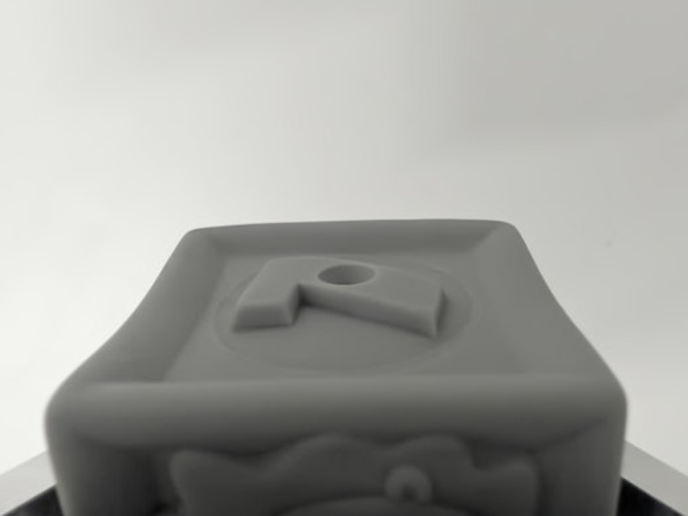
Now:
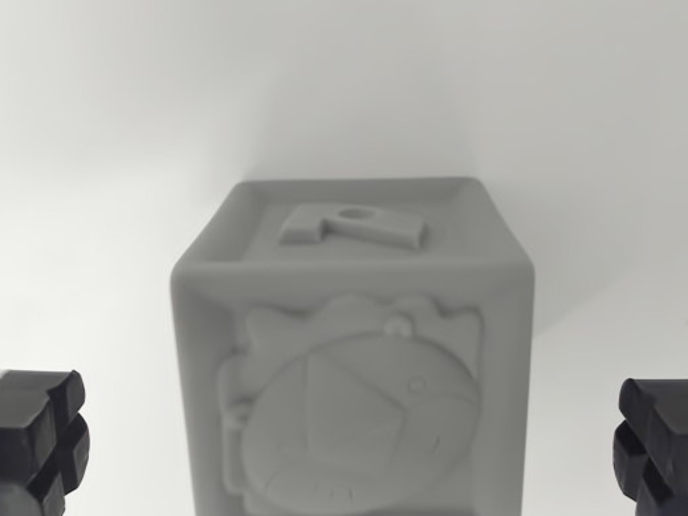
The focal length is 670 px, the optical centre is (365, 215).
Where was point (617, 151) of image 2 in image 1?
[552, 113]
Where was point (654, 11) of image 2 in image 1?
[577, 7]
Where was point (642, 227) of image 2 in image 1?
[572, 171]
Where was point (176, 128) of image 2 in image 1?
[221, 94]
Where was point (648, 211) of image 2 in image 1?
[577, 159]
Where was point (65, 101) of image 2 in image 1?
[137, 73]
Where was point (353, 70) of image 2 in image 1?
[354, 51]
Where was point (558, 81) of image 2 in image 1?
[507, 60]
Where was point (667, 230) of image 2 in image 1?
[591, 173]
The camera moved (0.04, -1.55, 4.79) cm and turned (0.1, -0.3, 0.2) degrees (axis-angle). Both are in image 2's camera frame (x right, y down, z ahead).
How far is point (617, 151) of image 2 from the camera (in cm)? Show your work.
Same point in image 1: (552, 113)
Lens distortion: small
Corrected for the turn = (552, 113) rotated by (-0.1, 0.3, -0.2) degrees = (555, 113)
Shift in x = 555 - 617 = -62 px
Pixels from centre = 555 - 365 = 190 px
Depth = (focal length * move right - pixels from centre * move ahead) / shift = (670 * 0.04 - 190 * 4.79) / (-62) = (26.8 - 910.1) / (-62) = -883.3 / (-62) = 14.2 cm
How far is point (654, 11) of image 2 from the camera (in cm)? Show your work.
Same point in image 1: (577, 7)
Lens distortion: small
Corrected for the turn = (577, 7) rotated by (-0.1, 0.3, -0.2) degrees = (580, 7)
Shift in x = 580 - 654 = -74 px
Pixels from centre = 580 - 365 = 215 px
Depth = (focal length * move right - pixels from centre * move ahead) / shift = (670 * 0.04 - 215 * 4.79) / (-74) = (26.8 - 1029.85) / (-74) = -1003.05 / (-74) = 13.6 cm
